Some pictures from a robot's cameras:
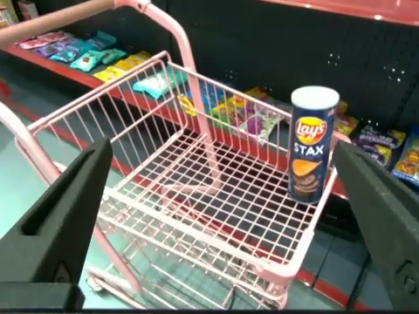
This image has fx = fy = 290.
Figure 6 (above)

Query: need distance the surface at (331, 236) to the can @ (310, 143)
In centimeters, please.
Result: Approx. 73.2 centimetres.
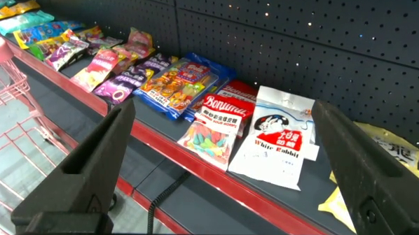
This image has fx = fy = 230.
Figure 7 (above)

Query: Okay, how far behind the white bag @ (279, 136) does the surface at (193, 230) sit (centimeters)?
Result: Approx. 32.1 centimetres.
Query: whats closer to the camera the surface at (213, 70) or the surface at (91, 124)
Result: The surface at (213, 70).
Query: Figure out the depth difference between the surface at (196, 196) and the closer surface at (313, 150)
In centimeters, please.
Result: Approx. 40.1 centimetres.
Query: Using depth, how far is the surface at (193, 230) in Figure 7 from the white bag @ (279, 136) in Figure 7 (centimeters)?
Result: Approx. 50.9 centimetres.
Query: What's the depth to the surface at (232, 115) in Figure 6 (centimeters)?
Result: Approx. 87.4 centimetres.
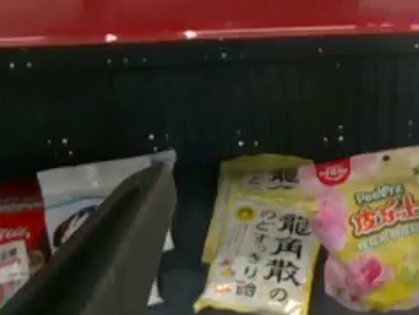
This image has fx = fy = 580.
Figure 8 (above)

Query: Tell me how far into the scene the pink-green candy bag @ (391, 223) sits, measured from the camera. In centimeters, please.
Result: Approx. 57.3 centimetres.
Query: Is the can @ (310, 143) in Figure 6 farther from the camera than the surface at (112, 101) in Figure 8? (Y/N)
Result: N.
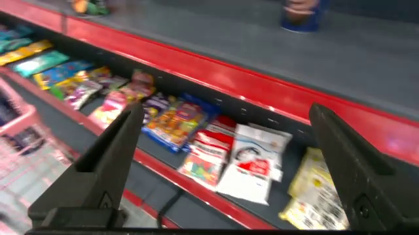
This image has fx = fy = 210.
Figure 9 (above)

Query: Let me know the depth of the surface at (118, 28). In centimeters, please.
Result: Approx. 37.5 centimetres.
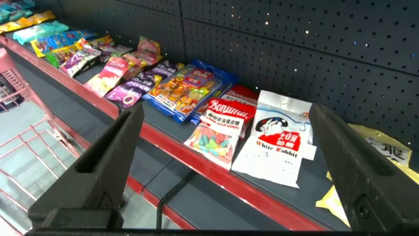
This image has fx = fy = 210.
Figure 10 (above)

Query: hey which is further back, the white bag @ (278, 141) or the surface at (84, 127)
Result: The surface at (84, 127).
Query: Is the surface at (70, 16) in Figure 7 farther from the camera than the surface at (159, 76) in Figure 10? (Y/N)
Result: Y.
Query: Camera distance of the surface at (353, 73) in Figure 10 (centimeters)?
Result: Approx. 48.3 centimetres.
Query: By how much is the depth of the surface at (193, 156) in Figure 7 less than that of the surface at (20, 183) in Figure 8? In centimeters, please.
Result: 41.5 centimetres.
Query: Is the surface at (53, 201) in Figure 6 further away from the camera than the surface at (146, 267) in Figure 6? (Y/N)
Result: N.
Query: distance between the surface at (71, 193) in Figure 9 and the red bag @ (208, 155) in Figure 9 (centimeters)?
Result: Approx. 57.2 centimetres.
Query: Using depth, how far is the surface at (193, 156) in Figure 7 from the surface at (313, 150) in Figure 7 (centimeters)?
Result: Approx. 24.1 centimetres.
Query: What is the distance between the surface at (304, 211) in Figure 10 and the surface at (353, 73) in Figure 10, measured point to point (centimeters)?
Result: Approx. 31.8 centimetres.
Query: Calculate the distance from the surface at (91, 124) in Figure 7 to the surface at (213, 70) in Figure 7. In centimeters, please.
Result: Approx. 76.5 centimetres.
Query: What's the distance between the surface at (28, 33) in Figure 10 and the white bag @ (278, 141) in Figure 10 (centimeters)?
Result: Approx. 114.5 centimetres.
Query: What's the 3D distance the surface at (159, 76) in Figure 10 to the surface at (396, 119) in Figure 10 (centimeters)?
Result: Approx. 63.2 centimetres.
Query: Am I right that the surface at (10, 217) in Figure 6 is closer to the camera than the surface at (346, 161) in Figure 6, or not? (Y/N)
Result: N.
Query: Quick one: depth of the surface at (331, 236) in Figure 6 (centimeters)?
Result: Approx. 104.1 centimetres.
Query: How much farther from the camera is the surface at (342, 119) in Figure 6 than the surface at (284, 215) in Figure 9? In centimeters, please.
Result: 32.7 centimetres.
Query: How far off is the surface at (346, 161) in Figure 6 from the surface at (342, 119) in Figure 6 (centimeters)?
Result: Approx. 83.6 centimetres.
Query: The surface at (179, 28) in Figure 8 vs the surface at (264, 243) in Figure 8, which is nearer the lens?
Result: The surface at (179, 28) in Figure 8.
